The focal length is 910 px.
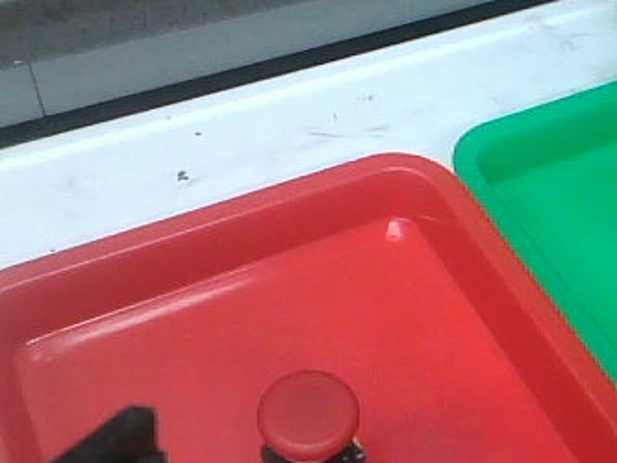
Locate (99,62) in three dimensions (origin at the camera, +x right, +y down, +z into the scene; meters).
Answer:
(-0.116, -0.095, 0.537)

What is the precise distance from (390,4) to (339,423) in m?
0.340

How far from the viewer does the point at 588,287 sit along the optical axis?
0.471 meters

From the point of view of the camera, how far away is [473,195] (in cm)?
48.1

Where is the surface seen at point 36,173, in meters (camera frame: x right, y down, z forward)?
(-0.151, -0.032, 0.535)

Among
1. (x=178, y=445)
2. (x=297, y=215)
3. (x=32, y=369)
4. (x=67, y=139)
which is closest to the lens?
(x=178, y=445)

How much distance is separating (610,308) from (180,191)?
24.6 cm

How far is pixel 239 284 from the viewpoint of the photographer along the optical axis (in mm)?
477

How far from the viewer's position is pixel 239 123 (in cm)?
56.3

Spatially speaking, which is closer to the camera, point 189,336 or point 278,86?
point 189,336

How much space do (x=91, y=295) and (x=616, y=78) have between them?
36.0cm

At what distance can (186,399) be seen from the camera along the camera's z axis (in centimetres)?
43.2

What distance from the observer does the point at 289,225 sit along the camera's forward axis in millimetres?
481

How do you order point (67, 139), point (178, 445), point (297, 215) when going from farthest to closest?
point (67, 139) → point (297, 215) → point (178, 445)

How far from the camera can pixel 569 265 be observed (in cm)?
48.2

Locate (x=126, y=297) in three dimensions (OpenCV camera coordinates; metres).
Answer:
(-0.089, 0.033, 0.464)

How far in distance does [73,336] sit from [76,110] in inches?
6.59

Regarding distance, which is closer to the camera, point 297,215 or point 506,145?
point 297,215

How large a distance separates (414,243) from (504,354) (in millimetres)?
85

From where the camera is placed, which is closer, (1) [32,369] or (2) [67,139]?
(1) [32,369]

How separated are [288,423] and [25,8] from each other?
27.4cm

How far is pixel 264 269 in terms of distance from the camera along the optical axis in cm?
48.2

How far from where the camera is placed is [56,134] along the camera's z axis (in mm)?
558
